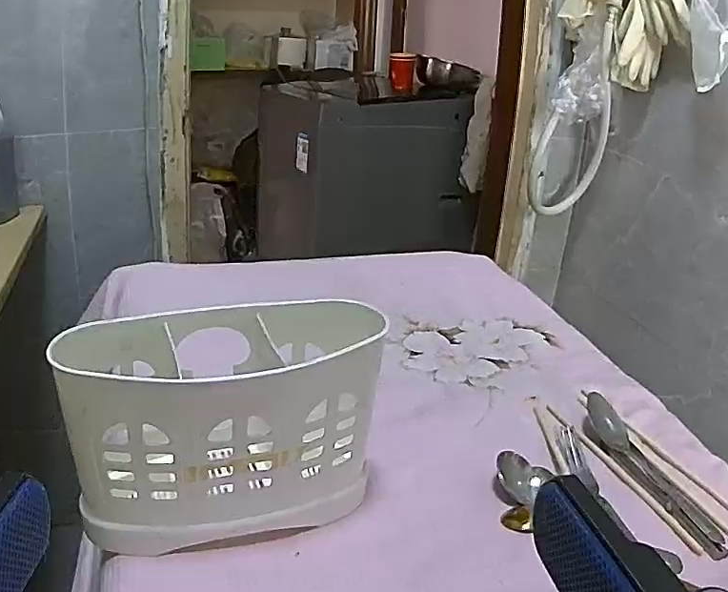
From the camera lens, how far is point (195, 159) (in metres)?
2.07

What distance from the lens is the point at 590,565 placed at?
86mm

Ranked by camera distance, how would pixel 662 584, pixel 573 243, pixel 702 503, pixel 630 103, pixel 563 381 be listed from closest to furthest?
pixel 662 584 → pixel 702 503 → pixel 563 381 → pixel 630 103 → pixel 573 243

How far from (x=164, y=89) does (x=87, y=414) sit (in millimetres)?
755

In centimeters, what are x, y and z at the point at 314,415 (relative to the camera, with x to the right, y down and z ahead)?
(-2.6, 6.4, 31.1)

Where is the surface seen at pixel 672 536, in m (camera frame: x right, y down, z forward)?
(0.226, 0.167, 0.353)

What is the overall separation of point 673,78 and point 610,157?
0.23 meters

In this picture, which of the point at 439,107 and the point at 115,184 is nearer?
the point at 115,184

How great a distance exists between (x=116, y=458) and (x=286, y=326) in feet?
0.42

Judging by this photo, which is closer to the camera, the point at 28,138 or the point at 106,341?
the point at 106,341

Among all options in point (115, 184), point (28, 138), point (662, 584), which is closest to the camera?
point (662, 584)

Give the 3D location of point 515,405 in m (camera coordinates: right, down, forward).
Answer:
(0.132, 0.093, 0.490)

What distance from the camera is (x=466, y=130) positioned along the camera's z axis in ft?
5.02

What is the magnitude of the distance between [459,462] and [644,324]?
804 millimetres

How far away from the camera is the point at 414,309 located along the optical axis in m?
0.65

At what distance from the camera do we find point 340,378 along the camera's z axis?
1.021 feet

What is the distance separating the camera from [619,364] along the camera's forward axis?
1131 millimetres

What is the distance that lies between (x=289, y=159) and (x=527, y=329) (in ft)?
3.60

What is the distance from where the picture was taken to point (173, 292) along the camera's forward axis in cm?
59.8

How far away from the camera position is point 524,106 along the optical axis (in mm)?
1149

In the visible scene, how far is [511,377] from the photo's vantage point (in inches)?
20.96

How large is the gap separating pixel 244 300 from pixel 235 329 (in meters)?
0.27

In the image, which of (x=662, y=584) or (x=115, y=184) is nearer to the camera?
(x=662, y=584)
